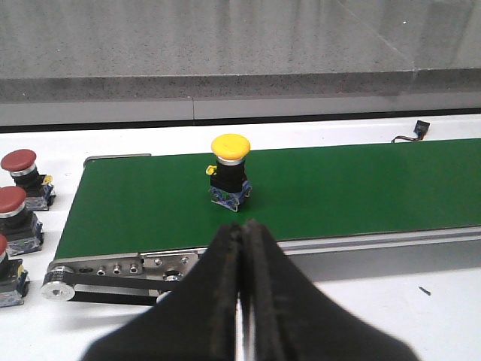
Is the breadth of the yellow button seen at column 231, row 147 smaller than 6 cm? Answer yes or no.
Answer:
yes
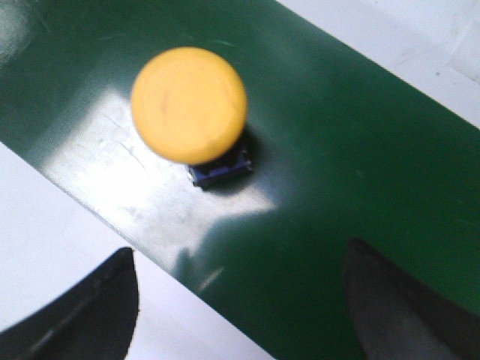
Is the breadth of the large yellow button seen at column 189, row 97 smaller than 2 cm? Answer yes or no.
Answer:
no
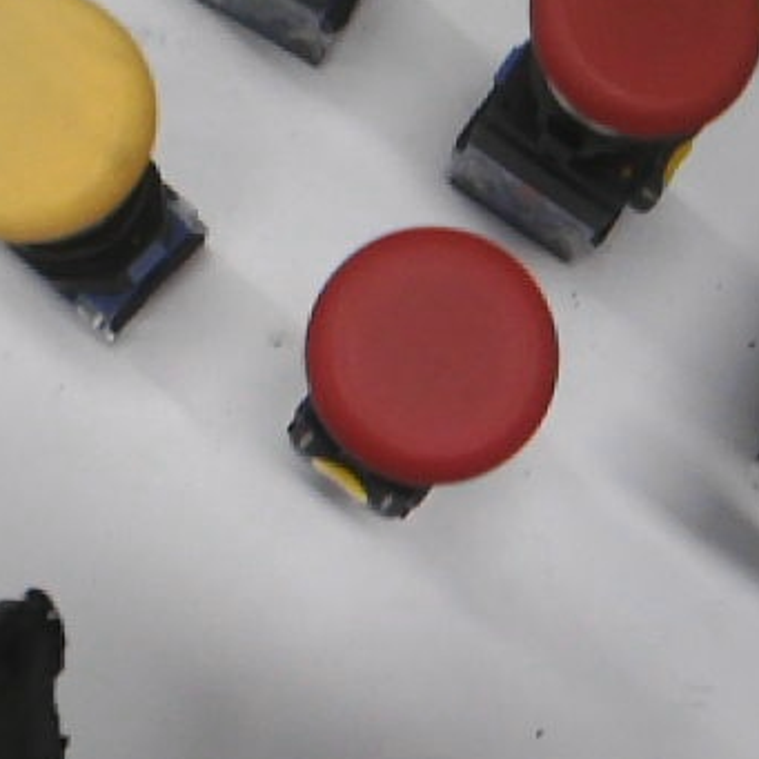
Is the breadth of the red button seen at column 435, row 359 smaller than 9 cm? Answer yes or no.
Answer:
yes
